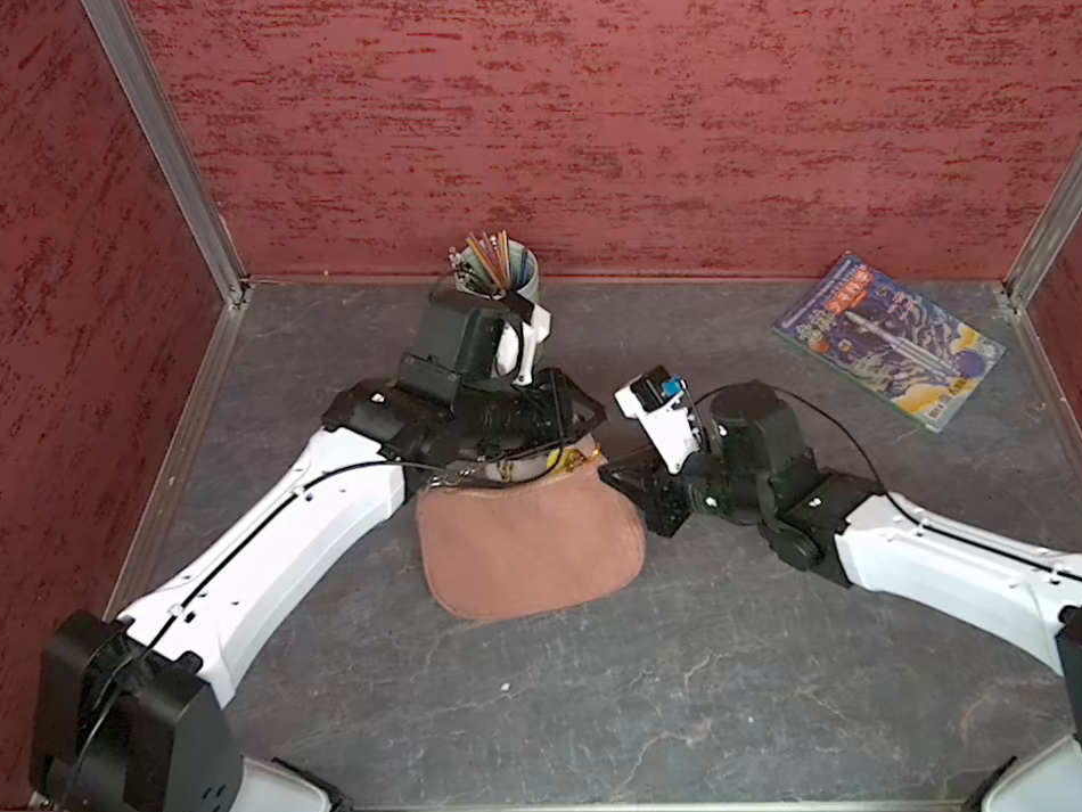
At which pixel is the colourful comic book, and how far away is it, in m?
(852, 317), 1.186 m
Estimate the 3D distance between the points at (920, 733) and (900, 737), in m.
0.02
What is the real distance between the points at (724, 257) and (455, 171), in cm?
42.1
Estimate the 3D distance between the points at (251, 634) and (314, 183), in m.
0.80
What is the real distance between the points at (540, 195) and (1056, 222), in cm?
72.3
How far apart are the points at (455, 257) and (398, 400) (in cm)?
45.6
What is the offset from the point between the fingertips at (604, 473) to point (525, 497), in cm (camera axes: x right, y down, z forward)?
-8.3, 3.0, 3.2
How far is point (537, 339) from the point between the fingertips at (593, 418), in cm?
10.2
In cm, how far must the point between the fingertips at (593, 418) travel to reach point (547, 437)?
10.6
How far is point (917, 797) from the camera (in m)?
0.80
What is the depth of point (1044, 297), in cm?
122.8
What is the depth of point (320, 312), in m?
1.20
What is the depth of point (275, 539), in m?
0.49
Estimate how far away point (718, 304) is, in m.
1.22
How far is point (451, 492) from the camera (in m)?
0.92
